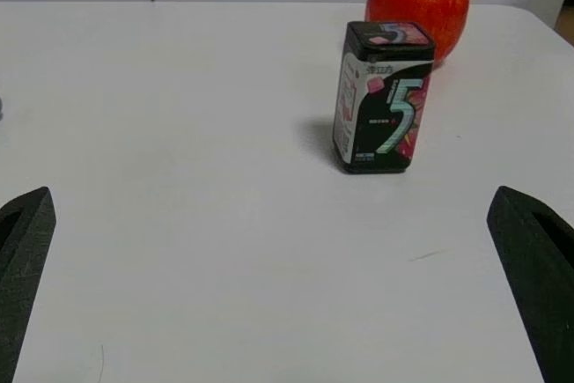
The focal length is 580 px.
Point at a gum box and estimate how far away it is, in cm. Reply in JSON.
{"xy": [386, 96], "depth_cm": 31.9}
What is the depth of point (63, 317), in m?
0.265
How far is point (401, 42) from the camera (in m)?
0.304
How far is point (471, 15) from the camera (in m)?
0.600
